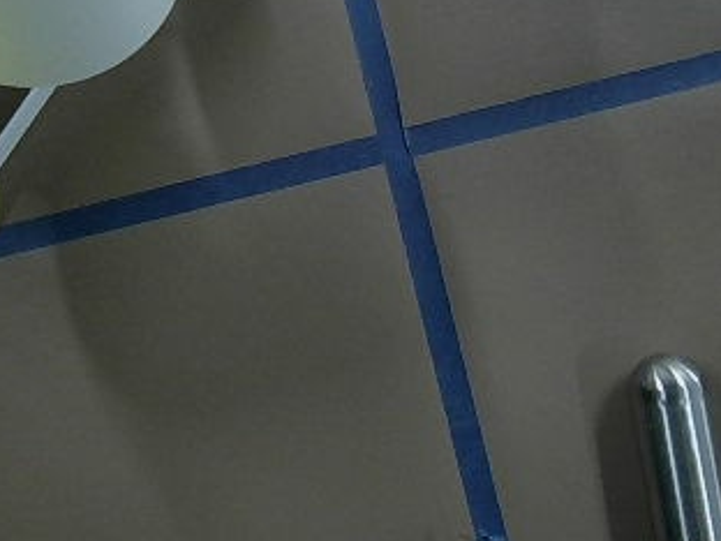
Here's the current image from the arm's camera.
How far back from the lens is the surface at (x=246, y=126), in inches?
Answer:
13.6 inches
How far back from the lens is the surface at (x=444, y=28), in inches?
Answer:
13.4 inches
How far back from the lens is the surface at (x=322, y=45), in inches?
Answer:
13.5 inches
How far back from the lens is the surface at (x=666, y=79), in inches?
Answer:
13.4 inches
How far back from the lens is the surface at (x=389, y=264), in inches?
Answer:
13.7 inches
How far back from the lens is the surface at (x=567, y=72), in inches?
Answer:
13.4 inches
